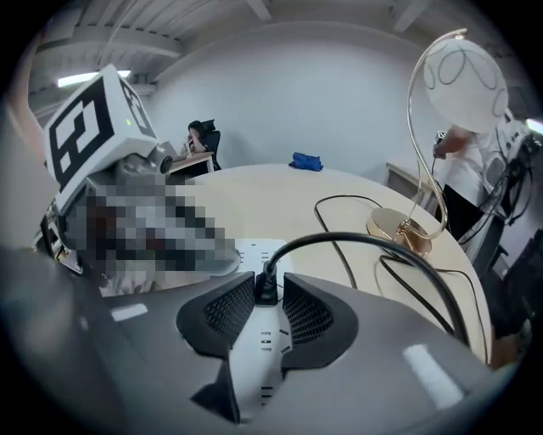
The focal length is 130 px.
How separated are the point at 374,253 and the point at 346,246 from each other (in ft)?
0.172

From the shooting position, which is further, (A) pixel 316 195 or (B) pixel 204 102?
(B) pixel 204 102

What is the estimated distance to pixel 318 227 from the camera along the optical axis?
0.791 feet

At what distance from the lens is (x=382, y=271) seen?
0.495 feet

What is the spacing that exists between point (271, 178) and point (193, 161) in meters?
0.865

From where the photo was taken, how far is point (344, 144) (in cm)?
129.2

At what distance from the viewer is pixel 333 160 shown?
1.421m

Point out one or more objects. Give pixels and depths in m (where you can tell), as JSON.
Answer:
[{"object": "black plug", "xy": [265, 285], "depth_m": 0.105}, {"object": "black cord", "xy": [357, 238]}]

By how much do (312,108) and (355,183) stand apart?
131.1cm

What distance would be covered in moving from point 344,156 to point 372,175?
0.434 metres

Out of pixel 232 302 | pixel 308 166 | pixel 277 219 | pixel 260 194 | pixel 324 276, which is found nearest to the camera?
pixel 232 302

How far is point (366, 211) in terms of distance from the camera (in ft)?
0.941

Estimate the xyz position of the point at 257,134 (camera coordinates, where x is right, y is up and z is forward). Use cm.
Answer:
(-19.9, 103.0, 150.9)

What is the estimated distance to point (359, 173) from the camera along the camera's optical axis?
139.6 centimetres

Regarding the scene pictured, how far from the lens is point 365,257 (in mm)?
175

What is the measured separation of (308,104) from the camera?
46.10 inches

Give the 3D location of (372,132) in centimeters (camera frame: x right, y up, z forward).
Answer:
(114.4, 93.2, 111.0)

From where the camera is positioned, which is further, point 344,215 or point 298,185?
point 298,185
